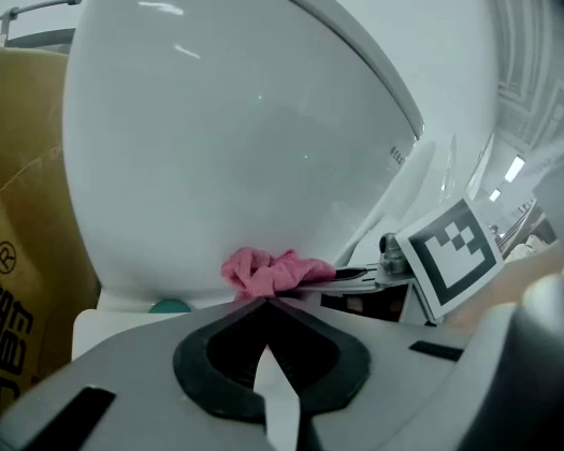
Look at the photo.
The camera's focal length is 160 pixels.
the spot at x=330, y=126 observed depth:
11.3 cm
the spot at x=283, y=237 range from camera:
18.0 cm
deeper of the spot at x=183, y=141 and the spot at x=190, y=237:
the spot at x=190, y=237
